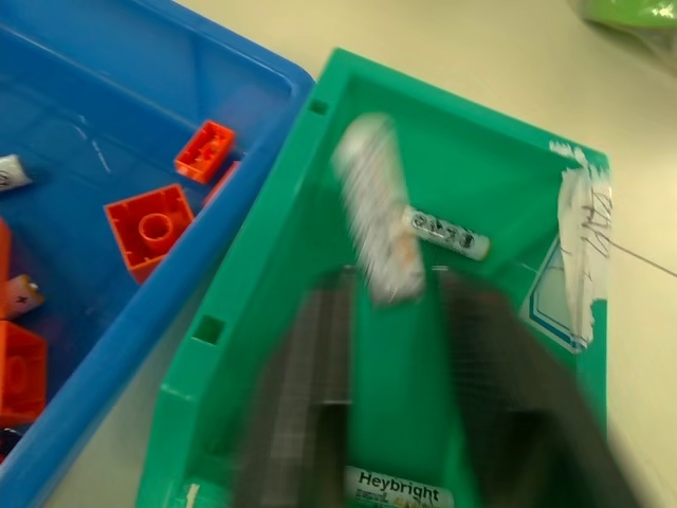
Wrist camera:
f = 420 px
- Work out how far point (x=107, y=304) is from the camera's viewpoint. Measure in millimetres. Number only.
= 178
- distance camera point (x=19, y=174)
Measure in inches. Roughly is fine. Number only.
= 8
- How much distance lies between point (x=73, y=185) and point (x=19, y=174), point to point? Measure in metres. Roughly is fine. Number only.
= 0.02
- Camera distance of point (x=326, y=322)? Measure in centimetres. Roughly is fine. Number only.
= 7
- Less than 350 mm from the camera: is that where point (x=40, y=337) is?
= Yes.
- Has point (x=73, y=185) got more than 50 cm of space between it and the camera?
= No.
